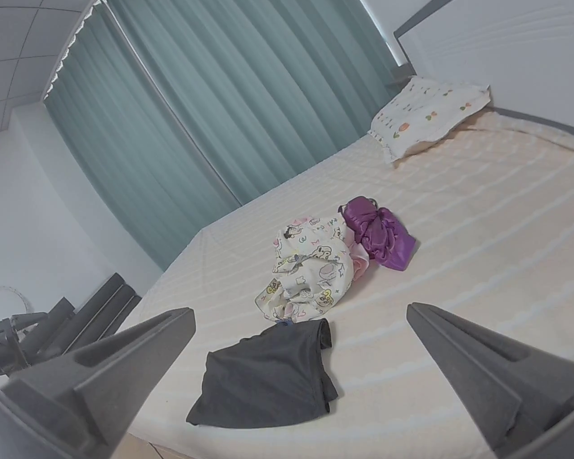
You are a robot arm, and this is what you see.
How far apart are the spot at pixel (86, 166) and the spot at pixel (407, 246) in real space, point to point?
(A) 2.294 m
(B) 3.320 m
B
Could you figure out which of the spot at pixel (476, 31) and the spot at pixel (297, 110) is farther away?
(A) the spot at pixel (297, 110)
(B) the spot at pixel (476, 31)
A
How much distance lies between the spot at pixel (476, 31) and the spot at pixel (204, 382), point to point?
(A) 1.195 m
(B) 0.606 m
A
